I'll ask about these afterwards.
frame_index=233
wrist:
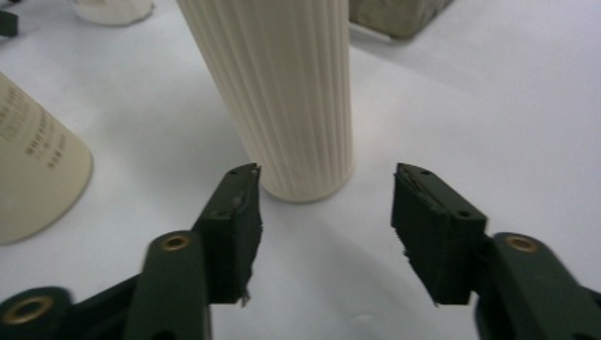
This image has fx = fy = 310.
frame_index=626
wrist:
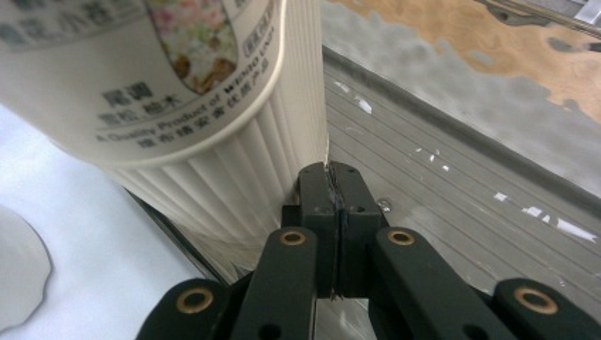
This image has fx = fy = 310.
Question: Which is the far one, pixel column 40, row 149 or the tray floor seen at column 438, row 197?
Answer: pixel column 40, row 149

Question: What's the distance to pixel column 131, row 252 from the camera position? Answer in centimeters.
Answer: 16.7 cm

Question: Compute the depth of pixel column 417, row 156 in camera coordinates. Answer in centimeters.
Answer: 17.6 cm

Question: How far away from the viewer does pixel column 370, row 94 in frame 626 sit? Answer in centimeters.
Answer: 20.0 cm

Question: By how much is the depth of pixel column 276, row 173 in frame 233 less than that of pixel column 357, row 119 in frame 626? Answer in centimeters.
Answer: 5.1 cm

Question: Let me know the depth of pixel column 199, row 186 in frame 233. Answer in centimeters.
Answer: 17.9 cm

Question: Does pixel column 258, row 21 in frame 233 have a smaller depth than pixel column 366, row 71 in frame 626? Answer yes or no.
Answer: yes

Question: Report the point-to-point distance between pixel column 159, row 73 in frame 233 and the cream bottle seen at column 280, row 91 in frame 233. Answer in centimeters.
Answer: 17.8 cm

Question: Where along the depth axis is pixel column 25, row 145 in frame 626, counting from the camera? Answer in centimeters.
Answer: 21.1 cm

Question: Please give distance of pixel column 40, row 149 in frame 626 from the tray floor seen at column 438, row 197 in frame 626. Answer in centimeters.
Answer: 25.6 cm

